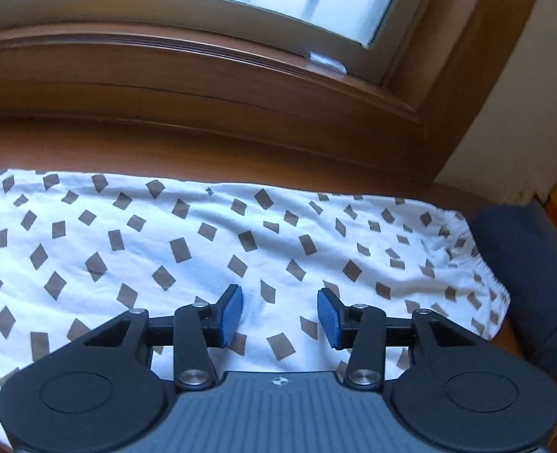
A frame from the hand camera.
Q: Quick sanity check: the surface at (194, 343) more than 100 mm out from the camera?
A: no
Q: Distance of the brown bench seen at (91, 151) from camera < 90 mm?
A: no
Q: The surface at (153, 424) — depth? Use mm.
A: 40
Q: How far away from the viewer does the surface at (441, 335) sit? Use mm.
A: 74
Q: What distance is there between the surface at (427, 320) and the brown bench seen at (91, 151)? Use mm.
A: 275
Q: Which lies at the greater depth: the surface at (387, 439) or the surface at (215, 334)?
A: surface at (215, 334)
